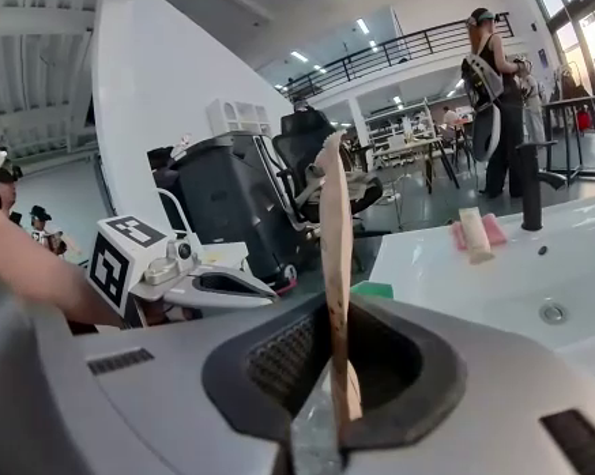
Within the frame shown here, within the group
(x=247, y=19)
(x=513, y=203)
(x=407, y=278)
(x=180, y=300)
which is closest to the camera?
(x=180, y=300)

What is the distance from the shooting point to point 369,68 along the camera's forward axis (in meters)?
4.313

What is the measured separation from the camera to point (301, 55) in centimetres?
460.2

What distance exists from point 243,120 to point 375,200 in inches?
94.64

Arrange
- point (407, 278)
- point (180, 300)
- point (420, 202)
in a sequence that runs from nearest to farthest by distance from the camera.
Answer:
point (180, 300), point (407, 278), point (420, 202)

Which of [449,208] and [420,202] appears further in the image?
[420,202]

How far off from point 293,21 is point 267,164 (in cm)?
595.3

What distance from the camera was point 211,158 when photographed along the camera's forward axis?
1156mm

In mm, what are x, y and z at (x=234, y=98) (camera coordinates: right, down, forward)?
(-1072, -2075, 2765)

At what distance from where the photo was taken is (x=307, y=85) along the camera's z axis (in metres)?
5.227

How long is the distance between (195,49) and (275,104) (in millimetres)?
1773

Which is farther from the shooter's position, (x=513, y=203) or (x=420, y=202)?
(x=420, y=202)

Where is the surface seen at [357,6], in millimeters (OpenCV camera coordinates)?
(1204, -5966, 3130)

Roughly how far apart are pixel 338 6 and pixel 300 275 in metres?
6.528

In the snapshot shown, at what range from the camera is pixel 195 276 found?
22.5 cm

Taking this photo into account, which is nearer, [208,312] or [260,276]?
[208,312]

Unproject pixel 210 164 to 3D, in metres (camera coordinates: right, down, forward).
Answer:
(-0.533, -0.414, 1.171)

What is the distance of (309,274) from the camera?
1.450m

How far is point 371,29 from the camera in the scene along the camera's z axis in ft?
11.693

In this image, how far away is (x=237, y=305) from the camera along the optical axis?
0.189m

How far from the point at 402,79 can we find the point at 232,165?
5.497 metres

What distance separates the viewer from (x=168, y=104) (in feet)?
6.478

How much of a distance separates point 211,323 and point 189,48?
11.844 ft
